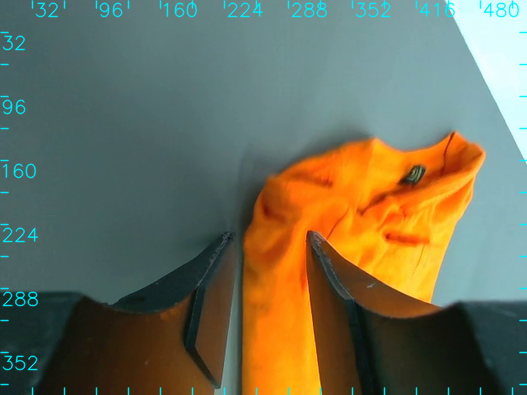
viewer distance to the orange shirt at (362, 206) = 19.6 centimeters
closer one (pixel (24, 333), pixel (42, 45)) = Pixel (24, 333)
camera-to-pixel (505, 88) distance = 30.6 centimeters
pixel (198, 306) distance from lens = 7.7 centimeters
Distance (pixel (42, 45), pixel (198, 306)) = 9.1 centimeters
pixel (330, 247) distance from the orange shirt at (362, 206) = 8.4 centimeters
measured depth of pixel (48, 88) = 9.9 centimeters
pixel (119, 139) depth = 11.5 centimeters
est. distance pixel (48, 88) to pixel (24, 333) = 9.4 centimeters
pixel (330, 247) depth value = 12.1 centimeters
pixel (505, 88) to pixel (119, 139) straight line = 35.1 centimeters
